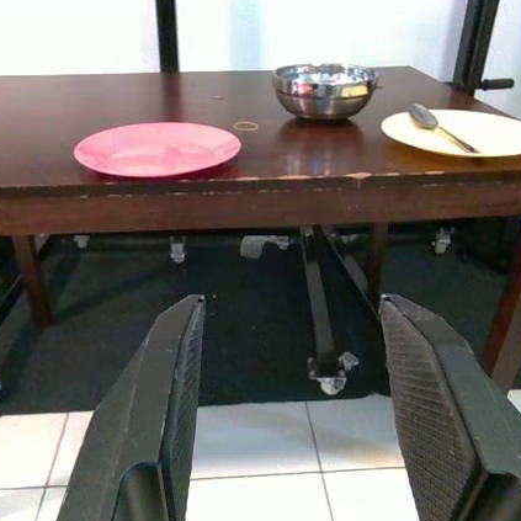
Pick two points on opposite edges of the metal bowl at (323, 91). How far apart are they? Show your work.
True span ≈ 13.8 cm
Endpoints: (276, 91), (372, 91)
Span in pixels = 372 − 276 = 96 px
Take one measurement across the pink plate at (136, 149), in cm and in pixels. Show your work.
True span ≈ 19.6 cm
Endpoints: (75, 149), (239, 149)
Span in pixels = 239 − 75 = 164 px
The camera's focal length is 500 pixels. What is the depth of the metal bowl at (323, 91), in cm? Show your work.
Distance from the camera = focal length × true span / span in pixels = 500 × 13.8 / 96 = 71.9 cm
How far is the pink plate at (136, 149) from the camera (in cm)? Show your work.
Distance from the camera = focal length × true span / span in pixels = 500 × 19.6 / 164 = 59.8 cm
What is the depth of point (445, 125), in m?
0.705
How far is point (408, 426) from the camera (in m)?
0.090
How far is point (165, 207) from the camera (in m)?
0.574
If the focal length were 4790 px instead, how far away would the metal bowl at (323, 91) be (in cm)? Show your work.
Distance from the camera = focal length × true span / span in pixels = 4790 × 13.8 / 96 = 688.6 cm
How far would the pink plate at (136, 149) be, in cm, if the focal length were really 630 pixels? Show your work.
Distance from the camera = focal length × true span / span in pixels = 630 × 19.6 / 164 = 75.3 cm
